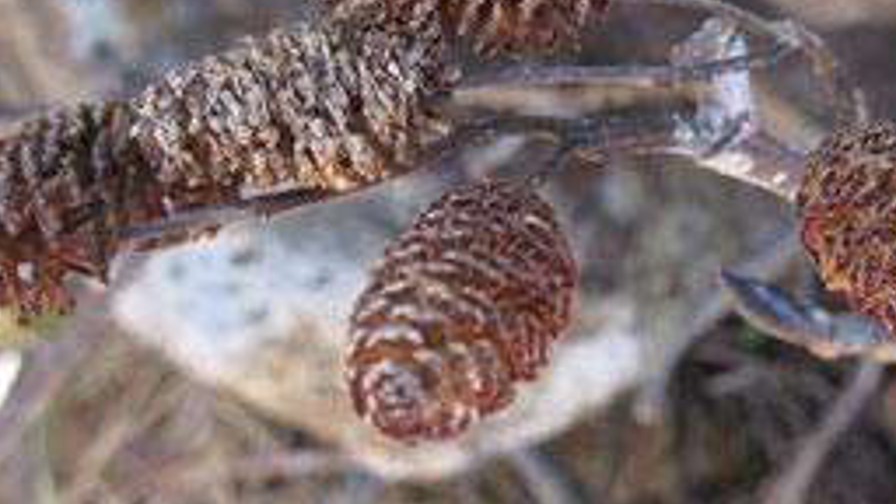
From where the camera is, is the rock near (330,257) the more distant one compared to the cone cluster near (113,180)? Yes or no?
yes

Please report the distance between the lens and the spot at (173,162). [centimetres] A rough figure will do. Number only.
8

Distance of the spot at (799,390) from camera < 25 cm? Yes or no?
yes

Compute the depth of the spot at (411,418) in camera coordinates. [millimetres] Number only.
73

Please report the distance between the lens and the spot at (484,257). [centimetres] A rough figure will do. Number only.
8

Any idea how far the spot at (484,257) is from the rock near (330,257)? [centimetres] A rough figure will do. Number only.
8

